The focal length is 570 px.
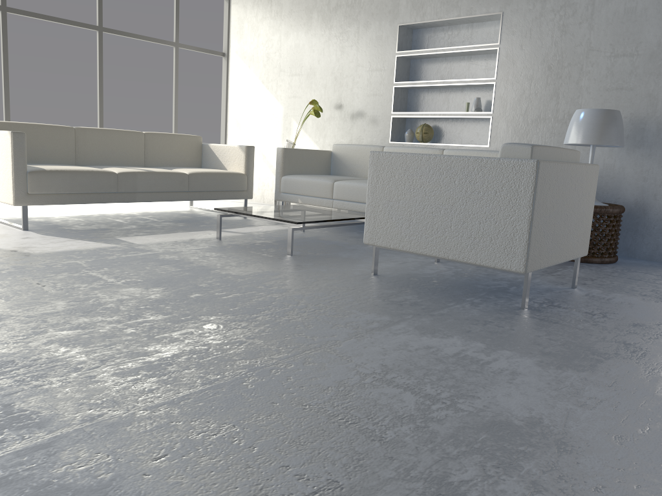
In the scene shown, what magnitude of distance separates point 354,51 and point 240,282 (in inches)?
132

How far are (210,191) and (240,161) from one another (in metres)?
0.43

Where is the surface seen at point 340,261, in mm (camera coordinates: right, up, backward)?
(50, -75, -3077)

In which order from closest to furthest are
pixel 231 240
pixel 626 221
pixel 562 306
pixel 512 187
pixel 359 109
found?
pixel 512 187 → pixel 562 306 → pixel 231 240 → pixel 626 221 → pixel 359 109

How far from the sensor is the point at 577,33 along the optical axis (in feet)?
12.8

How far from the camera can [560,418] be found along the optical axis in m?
1.32

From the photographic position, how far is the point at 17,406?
1230mm

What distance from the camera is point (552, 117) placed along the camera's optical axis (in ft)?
13.3

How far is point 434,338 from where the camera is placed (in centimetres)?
186

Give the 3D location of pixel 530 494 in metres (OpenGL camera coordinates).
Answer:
(0.35, -0.44, -1.02)

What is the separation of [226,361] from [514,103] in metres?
3.44

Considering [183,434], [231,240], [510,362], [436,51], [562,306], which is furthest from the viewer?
[436,51]

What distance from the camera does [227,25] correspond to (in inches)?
289

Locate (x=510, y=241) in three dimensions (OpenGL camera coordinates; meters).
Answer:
(0.70, 0.02, -2.24)

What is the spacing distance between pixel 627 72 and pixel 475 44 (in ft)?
4.18

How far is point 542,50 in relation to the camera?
13.4 ft

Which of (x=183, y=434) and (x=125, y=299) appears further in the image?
(x=125, y=299)

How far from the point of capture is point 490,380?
1.53 m

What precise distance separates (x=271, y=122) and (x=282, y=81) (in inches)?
17.1

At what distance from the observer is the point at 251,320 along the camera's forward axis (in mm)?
1939

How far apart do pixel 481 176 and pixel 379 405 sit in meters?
1.26

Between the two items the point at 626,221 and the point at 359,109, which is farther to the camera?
the point at 359,109

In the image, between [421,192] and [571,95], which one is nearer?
[421,192]
